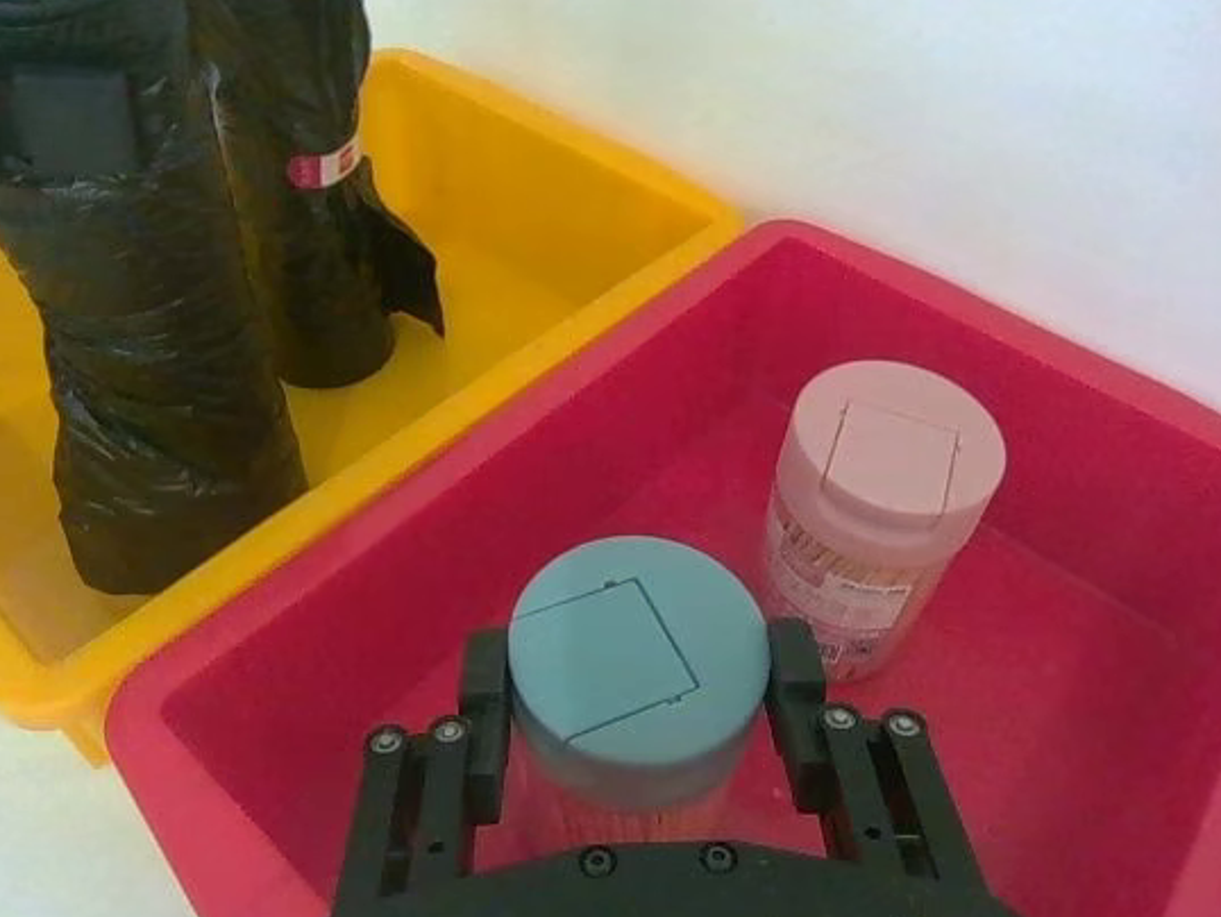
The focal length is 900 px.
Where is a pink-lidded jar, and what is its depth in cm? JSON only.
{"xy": [883, 507], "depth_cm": 19.3}
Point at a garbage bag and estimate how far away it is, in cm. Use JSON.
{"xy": [148, 350], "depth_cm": 21.2}
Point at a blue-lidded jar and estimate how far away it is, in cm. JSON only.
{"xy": [634, 668], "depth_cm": 15.9}
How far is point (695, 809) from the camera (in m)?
0.161
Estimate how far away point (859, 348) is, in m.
0.286
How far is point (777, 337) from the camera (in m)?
0.303
